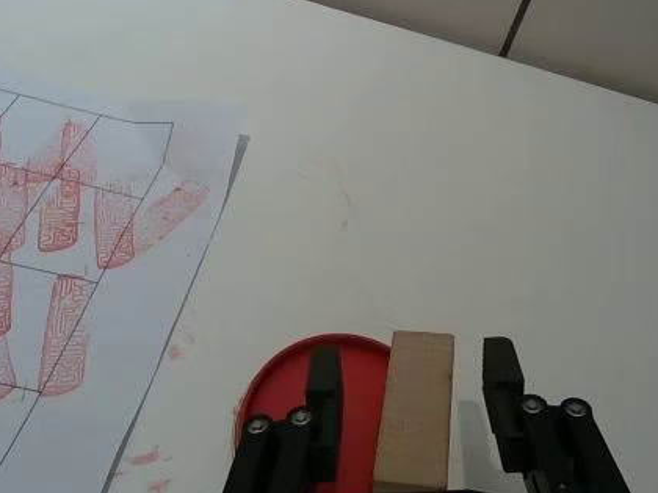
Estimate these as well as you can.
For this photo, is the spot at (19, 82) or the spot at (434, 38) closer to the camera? The spot at (19, 82).
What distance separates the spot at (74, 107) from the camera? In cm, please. About 25.9 cm.
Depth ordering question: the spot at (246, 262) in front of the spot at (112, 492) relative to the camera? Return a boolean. False
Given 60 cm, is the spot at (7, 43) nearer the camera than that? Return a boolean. True
